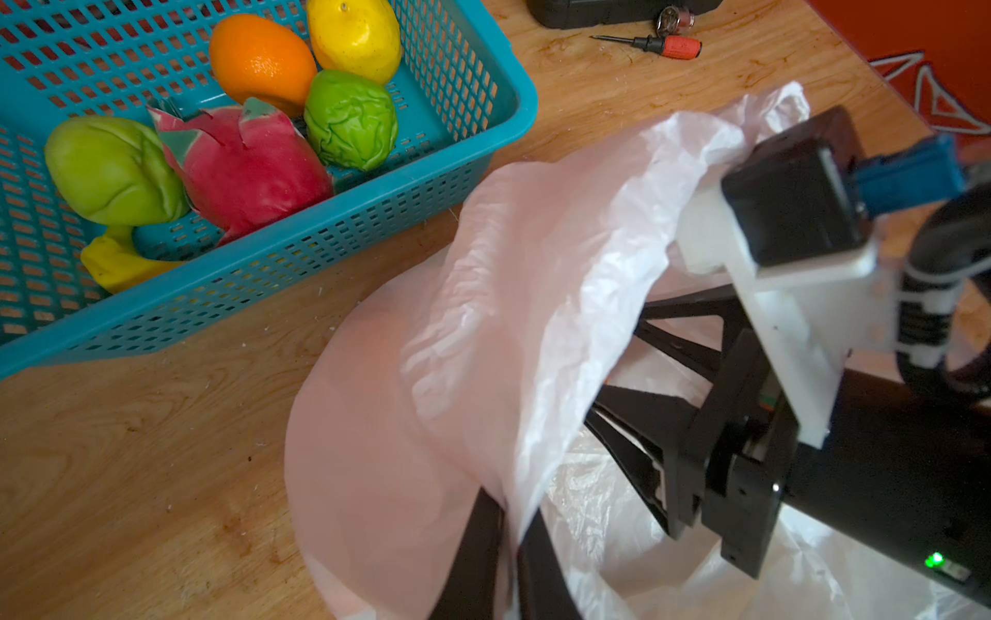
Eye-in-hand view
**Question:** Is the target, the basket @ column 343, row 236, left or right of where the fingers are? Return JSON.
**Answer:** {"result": "left"}

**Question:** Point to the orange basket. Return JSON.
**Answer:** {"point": null}

